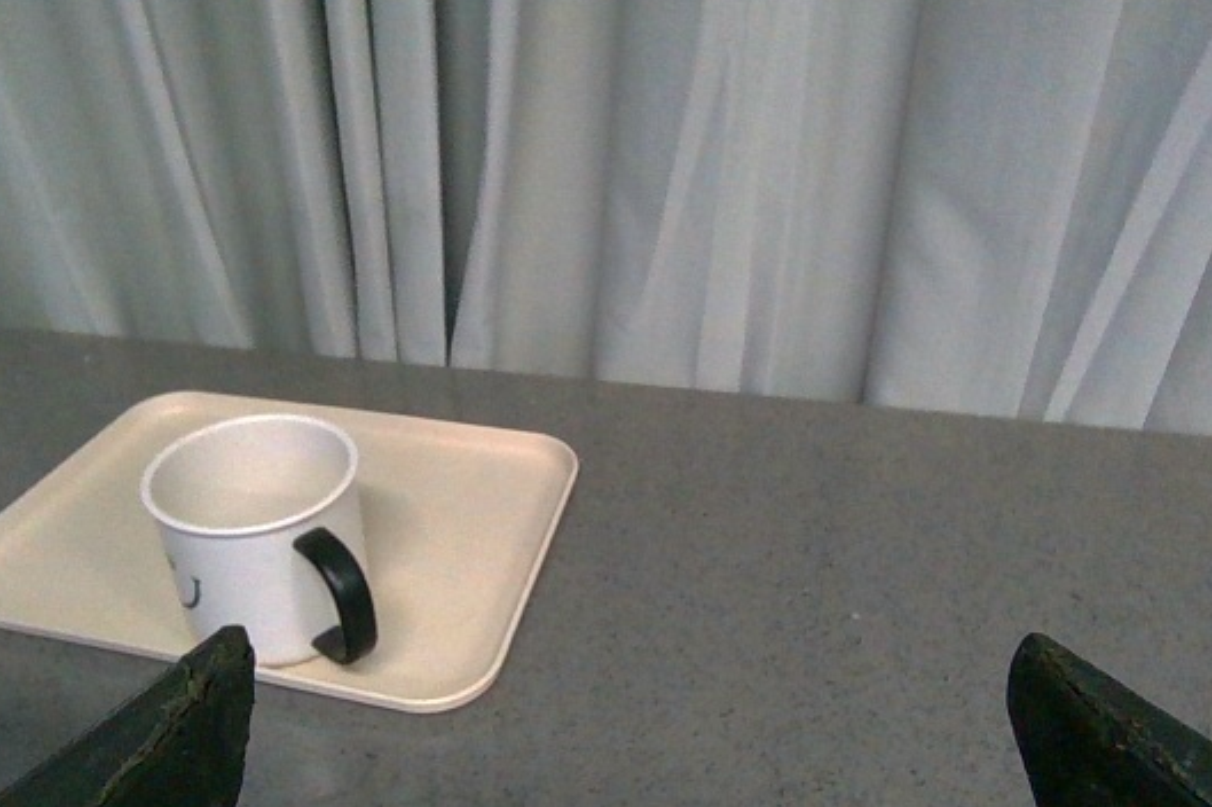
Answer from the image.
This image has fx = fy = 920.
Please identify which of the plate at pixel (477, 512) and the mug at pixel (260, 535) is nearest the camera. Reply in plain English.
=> That would be the mug.
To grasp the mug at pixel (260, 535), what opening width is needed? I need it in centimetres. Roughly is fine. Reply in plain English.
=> Around 8 cm across.
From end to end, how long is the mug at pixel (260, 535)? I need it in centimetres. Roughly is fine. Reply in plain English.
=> That's around 12 cm.
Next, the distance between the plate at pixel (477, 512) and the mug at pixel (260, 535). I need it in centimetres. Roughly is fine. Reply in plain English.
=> It comes to 17 cm.
